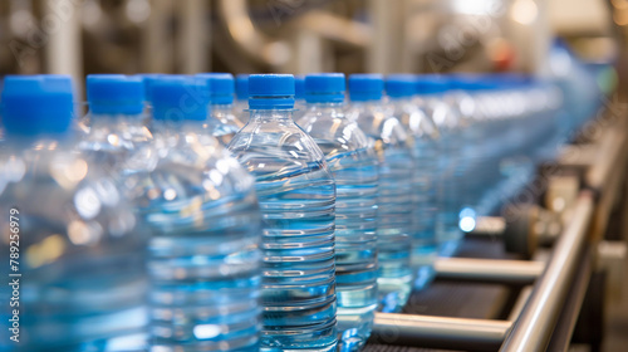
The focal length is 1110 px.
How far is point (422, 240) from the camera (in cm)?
105.7
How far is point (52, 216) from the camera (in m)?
0.51
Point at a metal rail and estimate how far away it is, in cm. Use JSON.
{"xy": [489, 270], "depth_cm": 98.6}
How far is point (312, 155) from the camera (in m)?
0.72
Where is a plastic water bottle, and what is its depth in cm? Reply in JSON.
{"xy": [387, 187], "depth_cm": 97.1}
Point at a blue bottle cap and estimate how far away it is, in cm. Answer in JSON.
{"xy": [180, 98], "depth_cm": 59.0}
